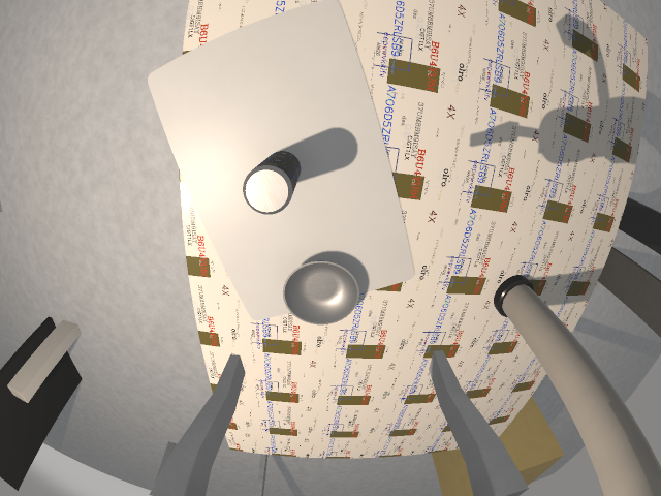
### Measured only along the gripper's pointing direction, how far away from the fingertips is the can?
Approx. 20.3 cm

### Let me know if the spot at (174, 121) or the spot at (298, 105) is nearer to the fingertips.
The spot at (298, 105)

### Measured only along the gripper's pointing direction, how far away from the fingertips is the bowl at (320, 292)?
Approx. 32.9 cm

